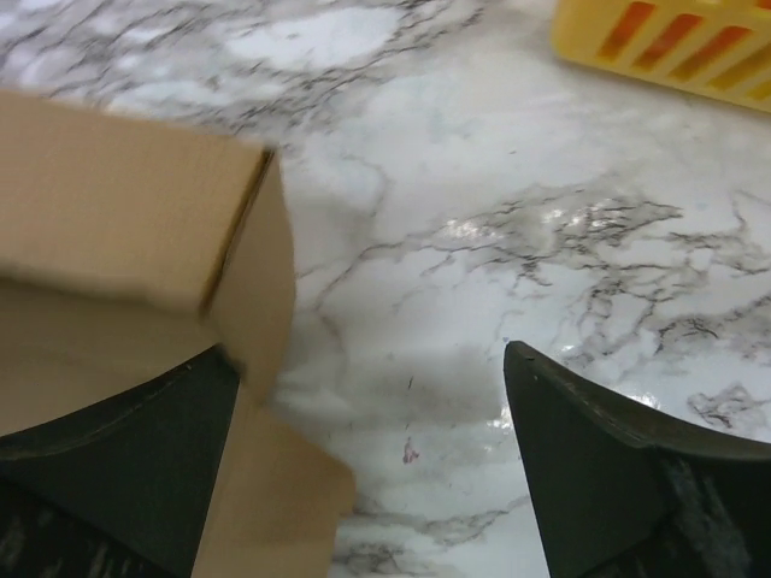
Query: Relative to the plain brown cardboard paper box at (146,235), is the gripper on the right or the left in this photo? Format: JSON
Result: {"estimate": "right"}
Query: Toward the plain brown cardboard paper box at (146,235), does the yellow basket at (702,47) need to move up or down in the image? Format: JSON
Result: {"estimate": "down"}
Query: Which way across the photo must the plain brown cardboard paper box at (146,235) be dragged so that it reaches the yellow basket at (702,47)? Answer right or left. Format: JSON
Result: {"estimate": "right"}
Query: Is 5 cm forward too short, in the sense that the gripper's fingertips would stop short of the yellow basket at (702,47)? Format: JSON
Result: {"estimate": true}
